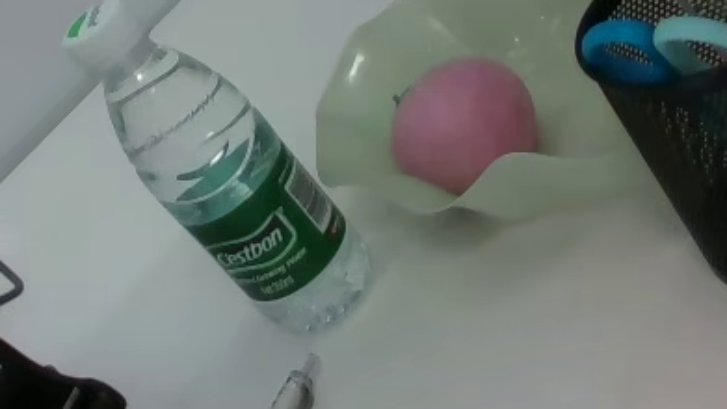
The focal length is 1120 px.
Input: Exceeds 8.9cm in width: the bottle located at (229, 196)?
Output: no
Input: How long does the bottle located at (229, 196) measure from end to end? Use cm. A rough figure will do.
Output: about 18cm
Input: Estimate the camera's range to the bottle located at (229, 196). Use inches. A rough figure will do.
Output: about 19in
